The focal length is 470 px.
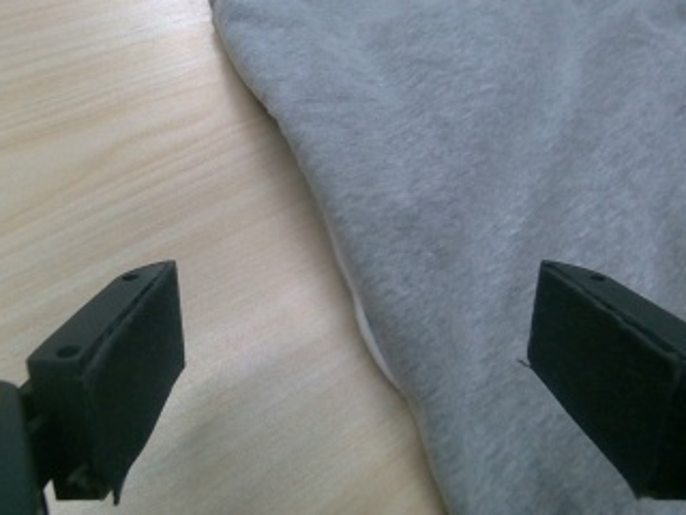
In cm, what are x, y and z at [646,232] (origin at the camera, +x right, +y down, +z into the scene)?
(11.5, -0.9, 18.5)

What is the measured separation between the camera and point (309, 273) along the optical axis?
0.501 ft

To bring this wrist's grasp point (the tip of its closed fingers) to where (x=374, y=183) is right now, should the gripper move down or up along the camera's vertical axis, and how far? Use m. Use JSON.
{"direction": "up", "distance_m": 0.034}

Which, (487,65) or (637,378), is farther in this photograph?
(487,65)

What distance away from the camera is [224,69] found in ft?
0.623

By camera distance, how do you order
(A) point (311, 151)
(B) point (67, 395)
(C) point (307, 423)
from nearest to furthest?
(B) point (67, 395) → (C) point (307, 423) → (A) point (311, 151)

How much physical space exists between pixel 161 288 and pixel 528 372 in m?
0.116

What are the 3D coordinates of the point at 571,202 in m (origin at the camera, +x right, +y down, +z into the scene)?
(0.088, -0.021, 0.186)

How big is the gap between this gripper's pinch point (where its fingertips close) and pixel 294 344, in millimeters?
37

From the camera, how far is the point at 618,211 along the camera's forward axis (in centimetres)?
18.8

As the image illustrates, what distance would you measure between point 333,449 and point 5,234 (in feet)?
0.401

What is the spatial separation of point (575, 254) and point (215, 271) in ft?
0.420

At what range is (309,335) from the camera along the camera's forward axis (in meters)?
0.143

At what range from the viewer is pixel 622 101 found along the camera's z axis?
0.711 feet

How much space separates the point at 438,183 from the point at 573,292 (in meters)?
0.094

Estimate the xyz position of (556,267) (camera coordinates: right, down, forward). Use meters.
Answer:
(0.042, 0.002, 0.094)

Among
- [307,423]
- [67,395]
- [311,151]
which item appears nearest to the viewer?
[67,395]

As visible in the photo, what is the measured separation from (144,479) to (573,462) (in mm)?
120

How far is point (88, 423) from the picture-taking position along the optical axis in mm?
61

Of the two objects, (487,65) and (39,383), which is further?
(487,65)

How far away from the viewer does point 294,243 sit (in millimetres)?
157

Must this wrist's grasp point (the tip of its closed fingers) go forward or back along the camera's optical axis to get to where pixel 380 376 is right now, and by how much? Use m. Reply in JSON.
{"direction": "forward", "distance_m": 0.027}

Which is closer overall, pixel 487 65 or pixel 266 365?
pixel 266 365

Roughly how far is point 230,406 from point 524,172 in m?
0.141

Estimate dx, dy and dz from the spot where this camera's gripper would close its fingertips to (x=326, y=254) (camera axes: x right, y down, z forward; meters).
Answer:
(-0.007, -0.009, 0.043)

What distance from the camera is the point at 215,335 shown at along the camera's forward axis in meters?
0.138

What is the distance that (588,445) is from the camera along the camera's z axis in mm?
142
